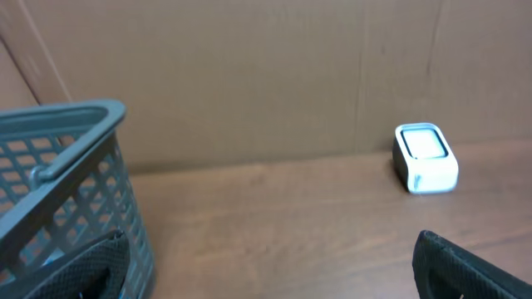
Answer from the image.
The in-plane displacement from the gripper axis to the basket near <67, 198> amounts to 171 millimeters left and 65 millimeters down.
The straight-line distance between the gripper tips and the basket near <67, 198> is 217 millimeters.
